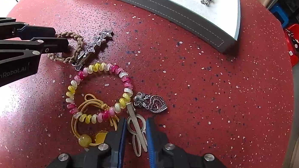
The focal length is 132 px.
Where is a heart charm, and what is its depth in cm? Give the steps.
Pixel: (155, 105)
Edges: (134, 96), (167, 108)
Size in pixels = √((167 - 134)² + (108 - 96)²) = 35 px
Real size ≈ 3.5 cm
Distance = focal length · real size / size in pixels = 132 · 3.5 / 35 = 13.2 cm
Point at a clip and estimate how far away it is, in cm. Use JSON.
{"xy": [137, 131], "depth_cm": 12.6}
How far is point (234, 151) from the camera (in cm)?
12.1
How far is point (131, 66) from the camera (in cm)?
14.4
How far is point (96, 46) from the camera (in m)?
0.143
